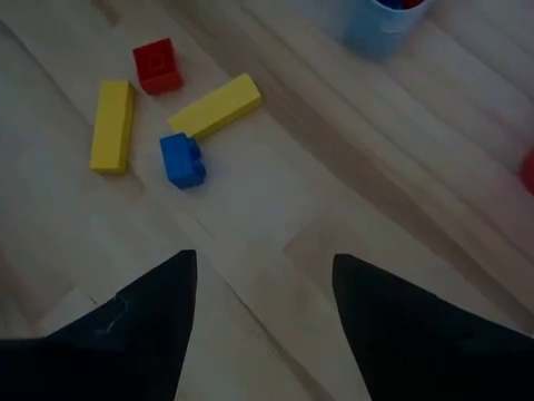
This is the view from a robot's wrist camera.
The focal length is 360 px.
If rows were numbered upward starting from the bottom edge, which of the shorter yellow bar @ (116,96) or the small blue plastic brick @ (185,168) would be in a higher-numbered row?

the shorter yellow bar

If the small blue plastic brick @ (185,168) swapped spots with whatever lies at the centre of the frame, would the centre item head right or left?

left

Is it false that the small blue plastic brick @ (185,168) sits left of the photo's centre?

no

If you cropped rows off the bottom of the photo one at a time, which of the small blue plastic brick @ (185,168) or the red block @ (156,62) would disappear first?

the small blue plastic brick

